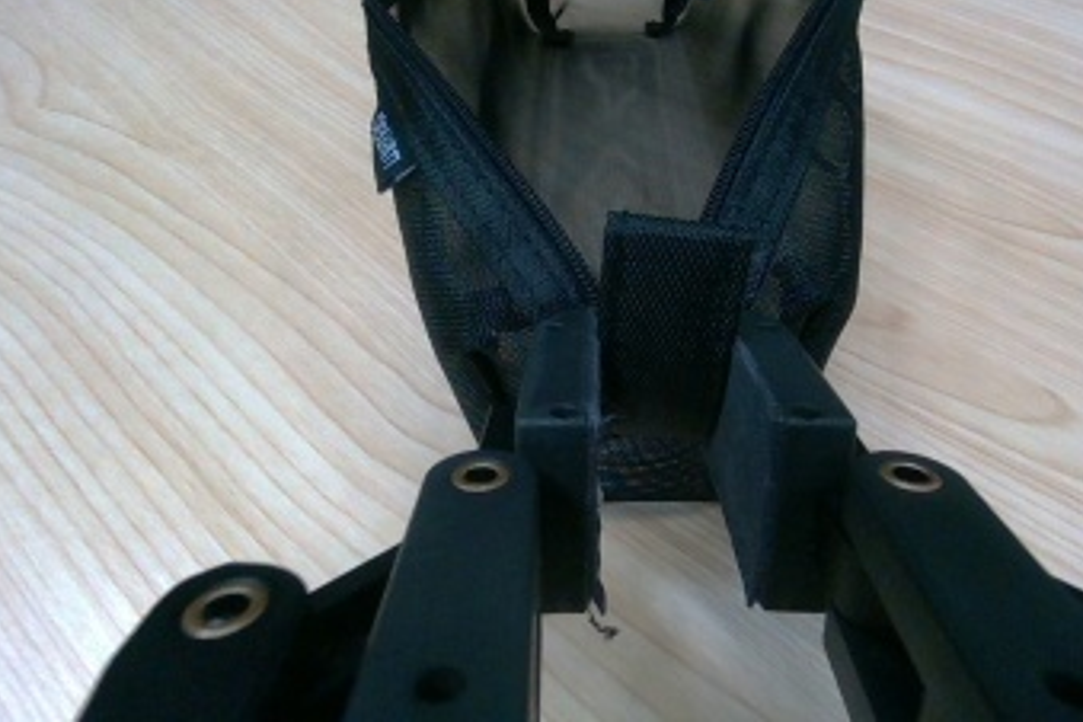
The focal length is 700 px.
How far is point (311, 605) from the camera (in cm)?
6.4
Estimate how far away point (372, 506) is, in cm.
15.5
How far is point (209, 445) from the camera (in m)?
0.166
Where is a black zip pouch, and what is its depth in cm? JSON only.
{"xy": [618, 129], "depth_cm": 23.2}
